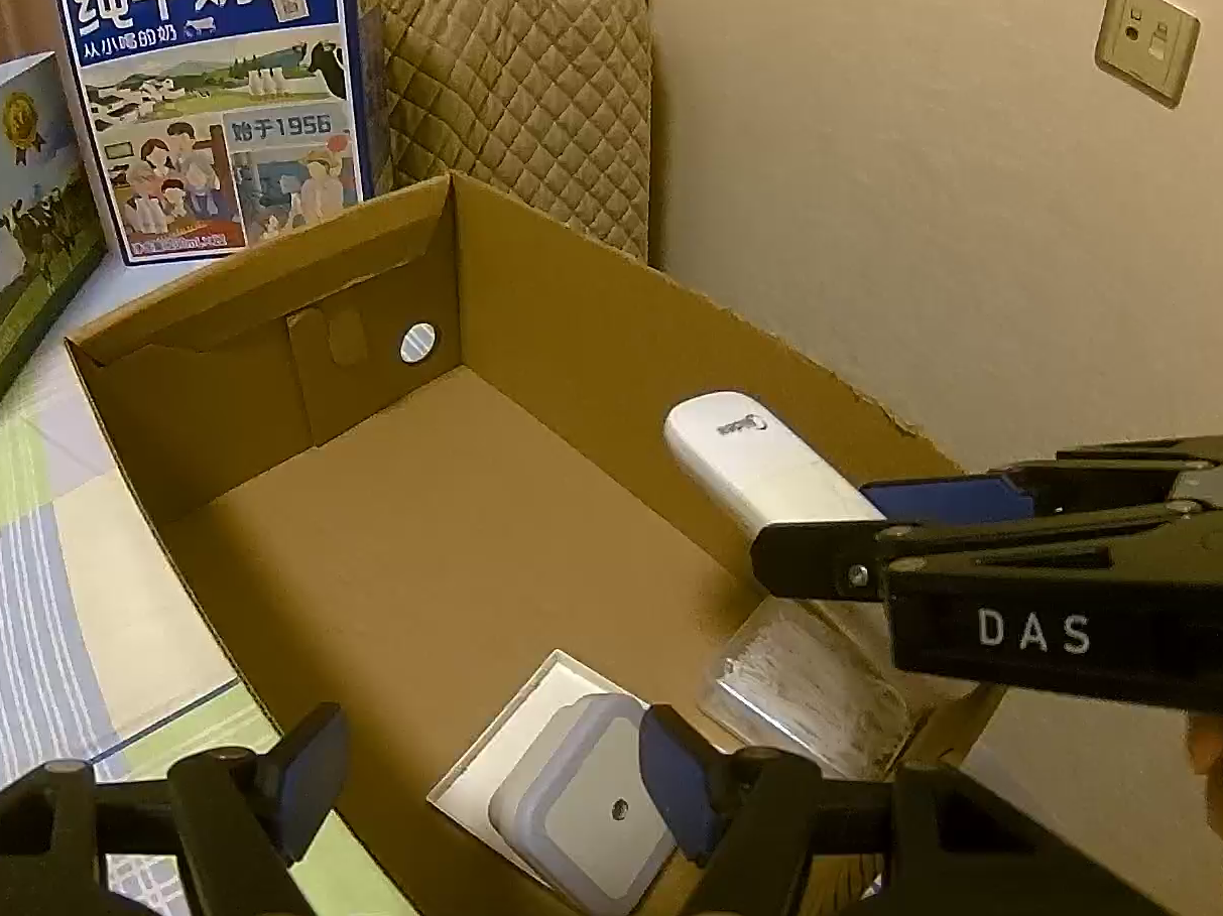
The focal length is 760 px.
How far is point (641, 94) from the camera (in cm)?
72.8
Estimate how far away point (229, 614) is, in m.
0.342
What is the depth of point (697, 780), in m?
0.109
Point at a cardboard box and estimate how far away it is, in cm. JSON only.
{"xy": [386, 533], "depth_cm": 37.5}
